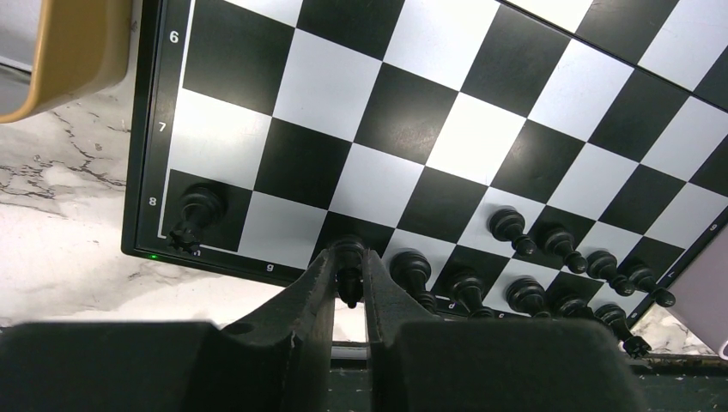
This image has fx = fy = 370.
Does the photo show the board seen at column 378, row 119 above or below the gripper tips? above
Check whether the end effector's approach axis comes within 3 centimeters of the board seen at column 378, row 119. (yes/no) no
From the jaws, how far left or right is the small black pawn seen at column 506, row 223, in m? 0.070 meters right
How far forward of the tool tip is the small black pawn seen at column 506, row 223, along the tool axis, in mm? ~20 millimeters
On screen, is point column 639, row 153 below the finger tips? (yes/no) no
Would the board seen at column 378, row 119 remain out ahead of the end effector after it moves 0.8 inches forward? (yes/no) yes
